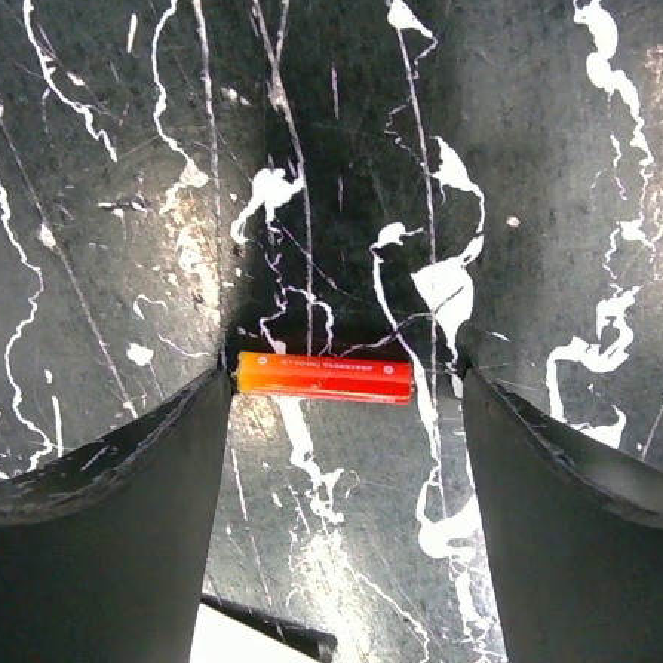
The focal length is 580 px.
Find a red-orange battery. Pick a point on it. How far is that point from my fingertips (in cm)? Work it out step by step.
Where the fingertips would meet: at (347, 389), depth ≈ 14.9 cm
Red-orange battery: at (310, 377), depth ≈ 14.4 cm
Forward = object depth − fingertip depth = 14.4 − 14.9 = -0.5 cm
Right of the fingertips ≈ -0.9 cm
Down from the fingertips ≈ -0.3 cm
Straight-line distance = √(forward² + right² + down²) = √((-0.5)² + (-0.9)² + (-0.3)²) = 1.1 cm
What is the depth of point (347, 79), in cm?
12.5
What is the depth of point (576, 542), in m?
0.077
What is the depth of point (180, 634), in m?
0.106
